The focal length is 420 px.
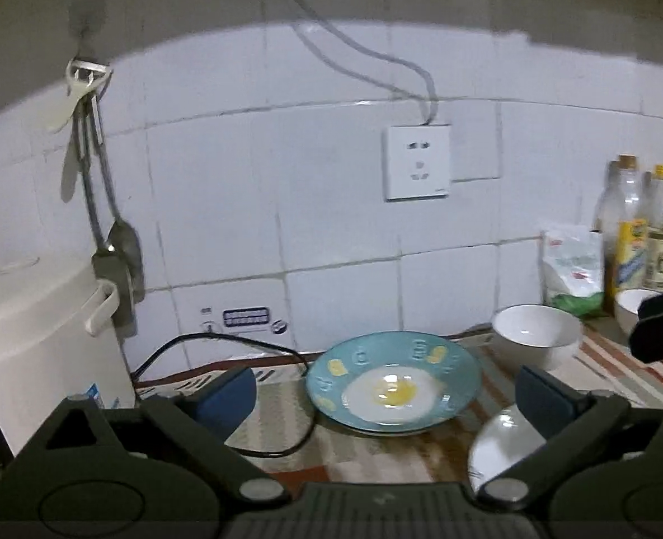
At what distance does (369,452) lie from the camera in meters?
0.380

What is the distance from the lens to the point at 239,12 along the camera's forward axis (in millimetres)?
419

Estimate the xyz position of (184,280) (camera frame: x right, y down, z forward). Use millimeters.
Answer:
(-189, 13, 512)

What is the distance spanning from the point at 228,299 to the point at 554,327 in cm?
42.9

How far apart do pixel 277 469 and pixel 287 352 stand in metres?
0.207

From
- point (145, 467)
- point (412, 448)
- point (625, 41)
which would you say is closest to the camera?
point (145, 467)

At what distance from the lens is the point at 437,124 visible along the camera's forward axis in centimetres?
49.5

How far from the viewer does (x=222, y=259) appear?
51.2 centimetres

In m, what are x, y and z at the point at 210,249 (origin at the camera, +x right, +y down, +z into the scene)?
(-0.151, -0.025, 0.506)

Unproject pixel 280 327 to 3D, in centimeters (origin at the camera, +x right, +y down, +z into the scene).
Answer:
(-6.8, 7.6, 55.0)

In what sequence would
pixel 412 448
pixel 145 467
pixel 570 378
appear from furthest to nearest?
pixel 570 378, pixel 412 448, pixel 145 467

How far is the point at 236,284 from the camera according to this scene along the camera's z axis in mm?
523

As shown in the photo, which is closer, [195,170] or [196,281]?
[195,170]

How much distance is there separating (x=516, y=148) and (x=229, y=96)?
0.384 meters

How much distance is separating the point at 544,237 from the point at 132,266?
57.7 centimetres

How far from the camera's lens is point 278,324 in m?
0.548

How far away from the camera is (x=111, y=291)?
17.23 inches

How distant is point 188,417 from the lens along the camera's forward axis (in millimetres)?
89

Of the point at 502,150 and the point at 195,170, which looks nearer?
the point at 195,170

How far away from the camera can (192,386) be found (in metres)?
0.505

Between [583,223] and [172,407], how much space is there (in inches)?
25.76

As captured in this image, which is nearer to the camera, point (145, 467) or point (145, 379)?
point (145, 467)

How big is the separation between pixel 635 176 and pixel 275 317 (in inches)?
22.93
